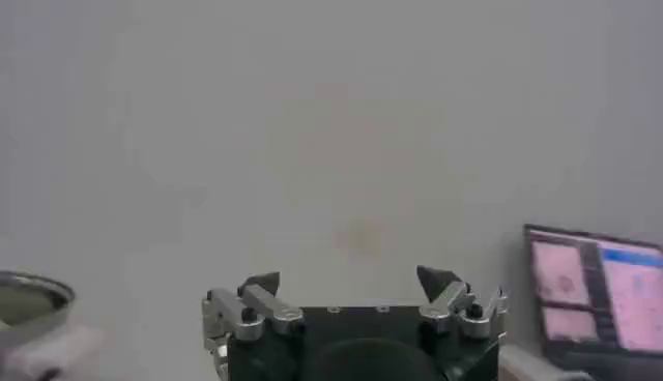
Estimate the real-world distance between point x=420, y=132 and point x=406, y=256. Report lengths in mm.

255 mm.

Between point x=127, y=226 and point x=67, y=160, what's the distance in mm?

172 mm.

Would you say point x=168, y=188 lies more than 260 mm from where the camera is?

Yes.

